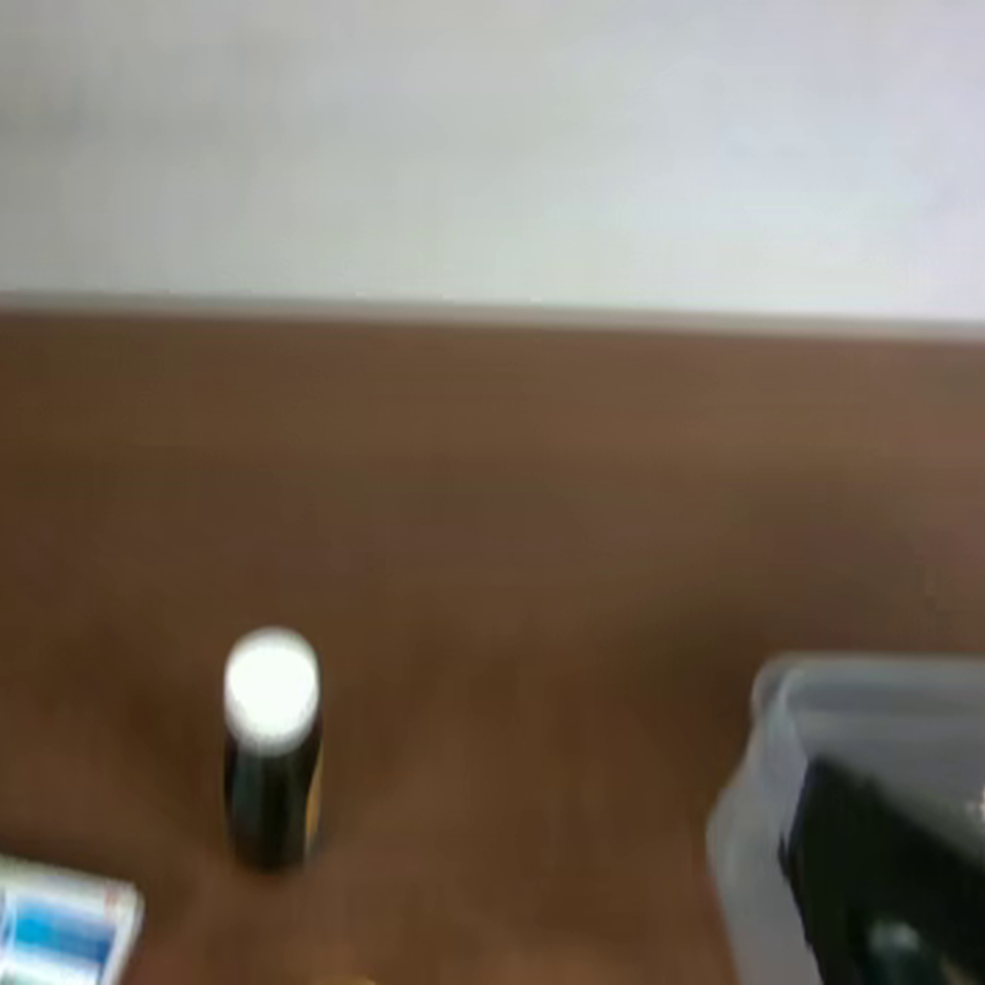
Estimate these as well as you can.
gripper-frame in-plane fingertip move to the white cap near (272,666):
3.1 cm to the left, 10.2 cm down
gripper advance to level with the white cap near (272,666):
16.0 cm
